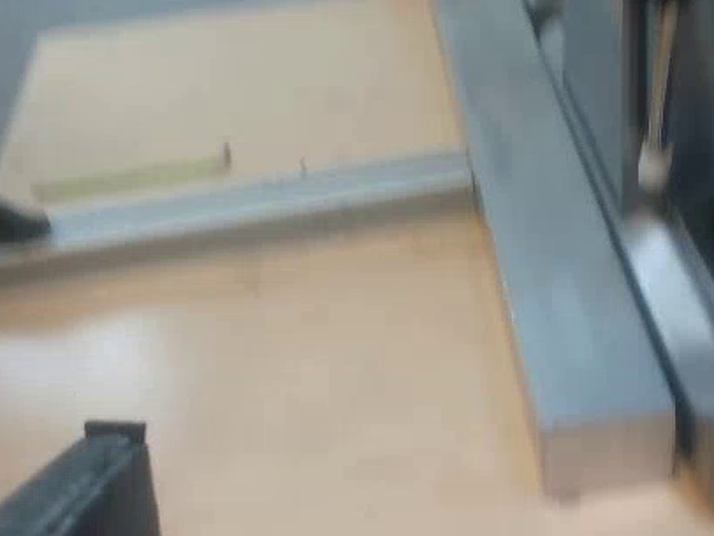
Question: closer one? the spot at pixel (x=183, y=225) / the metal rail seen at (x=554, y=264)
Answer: the metal rail seen at (x=554, y=264)

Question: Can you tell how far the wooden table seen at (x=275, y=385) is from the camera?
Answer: about 0.485 m

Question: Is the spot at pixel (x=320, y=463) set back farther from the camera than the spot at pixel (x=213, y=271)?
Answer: no

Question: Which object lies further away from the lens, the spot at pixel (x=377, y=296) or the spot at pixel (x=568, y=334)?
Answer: the spot at pixel (x=377, y=296)

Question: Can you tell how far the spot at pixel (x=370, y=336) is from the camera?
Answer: about 0.499 m

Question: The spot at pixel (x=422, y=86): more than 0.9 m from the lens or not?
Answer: no

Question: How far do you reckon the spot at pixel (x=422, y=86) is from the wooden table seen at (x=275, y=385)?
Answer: about 0.240 m

